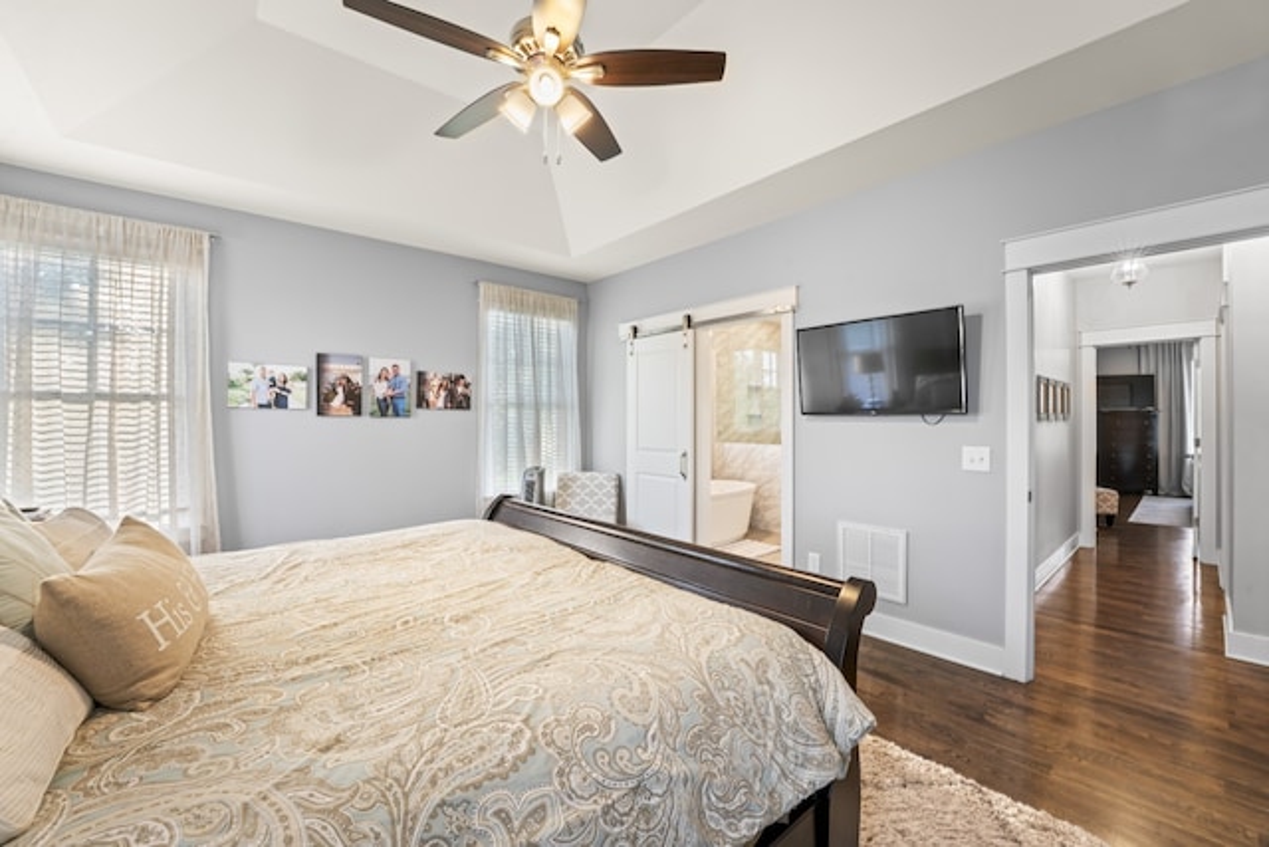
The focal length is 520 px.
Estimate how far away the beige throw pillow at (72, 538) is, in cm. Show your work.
Edge pixels: (38, 519), (81, 567)
Actual size ≈ 19.3 cm
Apparent size = √((81 - 38)² + (567 - 519)²) = 64 px
Distance = focal length × actual size / apparent size = 520 × 19.3 / 64 = 156.8 cm
